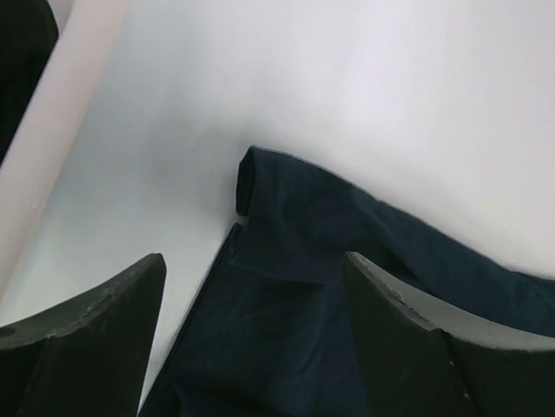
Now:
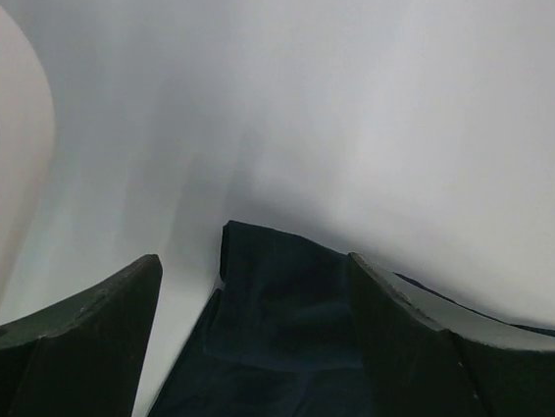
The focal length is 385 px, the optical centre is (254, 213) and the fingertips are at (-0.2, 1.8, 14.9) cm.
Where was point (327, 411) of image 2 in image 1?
[345, 355]
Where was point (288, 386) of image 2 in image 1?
[307, 316]
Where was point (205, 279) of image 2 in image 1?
[221, 219]
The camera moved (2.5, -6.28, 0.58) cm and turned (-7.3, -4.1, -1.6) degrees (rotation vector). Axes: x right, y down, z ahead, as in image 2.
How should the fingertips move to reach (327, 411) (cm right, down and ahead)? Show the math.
In image 1: (345, 355)
Lens distortion: small
Corrected for the turn = (345, 355) rotated by (7.3, 4.1, 1.6) degrees = (367, 306)
Shift in y = 306 - 411 = -105 px
Pixels from centre = 306 - 213 = 93 px
Depth = (focal length * move down - pixels from centre * move ahead) / shift = (385 * (-6.28) - 93 * 0.58) / (-105) = (-2417.8 - 53.94) / (-105) = -2471.74 / (-105) = 23.5 cm
Right of the camera ≈ 4.6 cm
Down from the camera ≈ 12.2 cm
Offset = (right, down, depth) - fingertips = (4.6, 12.2, 23.5) - (-0.2, 1.8, 14.9) = (4.8, 10.4, 8.6) cm
Between the fingers? no
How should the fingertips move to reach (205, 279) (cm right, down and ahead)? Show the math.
In image 1: (221, 219)
Lens distortion: small
Corrected for the turn = (221, 219) rotated by (7.3, 4.1, 1.6) degrees = (249, 169)
Shift in y = 169 - 279 = -110 px
Pixels from centre = 169 - 213 = -44 px
Depth = (focal length * move down - pixels from centre * move ahead) / shift = (385 * (-6.28) - (-44) * 0.58) / (-110) = (-2417.8 - (-25.52)) / (-110) = -2392.28 / (-110) = 21.7 cm
Right of the camera = (x - centre x) * depth / focal length = (205 - 254) * 21.7 / 385 = -2.8 cm
Down from the camera = (y - centre y) * depth / focal length = (279 - 213) * 21.7 / 385 = 3.7 cm
Offset = (right, down, depth) - fingertips = (-2.8, 3.7, 21.7) - (-0.2, 1.8, 14.9) = (-2.6, 1.9, 6.8) cm
Between the fingers? no
